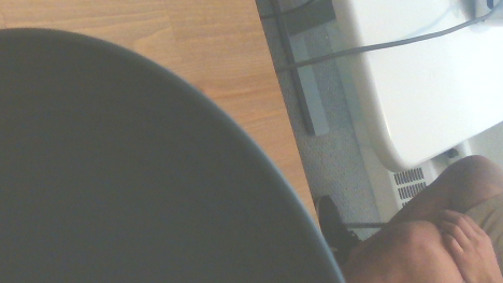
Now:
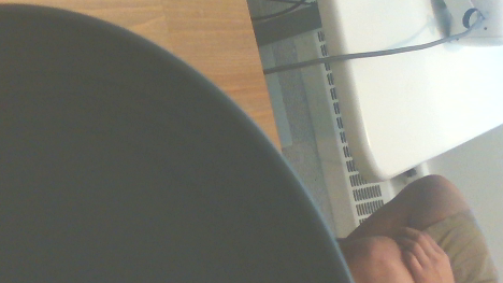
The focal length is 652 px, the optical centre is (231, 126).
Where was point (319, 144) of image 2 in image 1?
[357, 130]
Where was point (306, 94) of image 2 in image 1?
[341, 80]
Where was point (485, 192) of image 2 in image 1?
out of view
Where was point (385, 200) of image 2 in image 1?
[427, 182]
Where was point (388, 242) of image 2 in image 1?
[428, 226]
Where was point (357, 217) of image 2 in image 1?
[399, 201]
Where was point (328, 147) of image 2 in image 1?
[365, 133]
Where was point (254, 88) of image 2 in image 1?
[266, 88]
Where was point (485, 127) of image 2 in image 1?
out of view
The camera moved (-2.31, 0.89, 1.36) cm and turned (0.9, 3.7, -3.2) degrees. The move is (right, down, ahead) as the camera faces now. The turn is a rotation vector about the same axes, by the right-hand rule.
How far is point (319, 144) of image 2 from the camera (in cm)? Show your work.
Match in image 1: (357, 130)
Lens distortion: small
Without the rotation = (357, 130) rotated by (-0.9, -3.7, 3.2) degrees = (313, 146)
Shift in x = 313 - 319 = -6 px, too small to triangulate
Estimated depth ≈ 244.2 cm
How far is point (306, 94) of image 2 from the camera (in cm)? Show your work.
Match in image 1: (341, 80)
Lens distortion: small
Without the rotation = (341, 80) rotated by (-0.9, -3.7, 3.2) degrees = (300, 96)
Shift in x = 300 - 306 = -6 px, too small to triangulate
Estimated depth ≈ 244.0 cm
